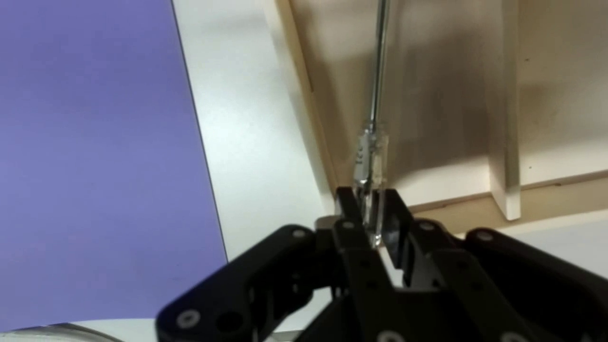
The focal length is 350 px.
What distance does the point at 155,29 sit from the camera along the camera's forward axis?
0.166m

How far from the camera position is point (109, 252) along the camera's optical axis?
0.750 feet

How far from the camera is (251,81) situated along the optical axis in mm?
175

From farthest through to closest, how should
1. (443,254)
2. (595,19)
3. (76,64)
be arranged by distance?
1. (76,64)
2. (595,19)
3. (443,254)

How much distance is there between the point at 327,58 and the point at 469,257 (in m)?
0.107

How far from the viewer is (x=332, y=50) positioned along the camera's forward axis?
162mm

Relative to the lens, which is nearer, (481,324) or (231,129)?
(481,324)

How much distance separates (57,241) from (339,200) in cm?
19.3

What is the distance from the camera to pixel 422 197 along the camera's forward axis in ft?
0.636

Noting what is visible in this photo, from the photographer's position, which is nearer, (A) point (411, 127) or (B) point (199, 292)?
(B) point (199, 292)

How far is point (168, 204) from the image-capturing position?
0.210 meters

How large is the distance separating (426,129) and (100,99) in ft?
0.556

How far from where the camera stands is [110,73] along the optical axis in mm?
177

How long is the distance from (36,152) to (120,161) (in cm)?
4.8

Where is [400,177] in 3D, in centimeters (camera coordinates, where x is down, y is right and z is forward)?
(0.2, 5.1, 18.9)

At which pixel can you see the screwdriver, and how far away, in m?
[372,147], 0.163 m

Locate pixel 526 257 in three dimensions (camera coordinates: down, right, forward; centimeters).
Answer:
(2.6, 6.9, 10.9)

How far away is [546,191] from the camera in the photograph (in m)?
0.185
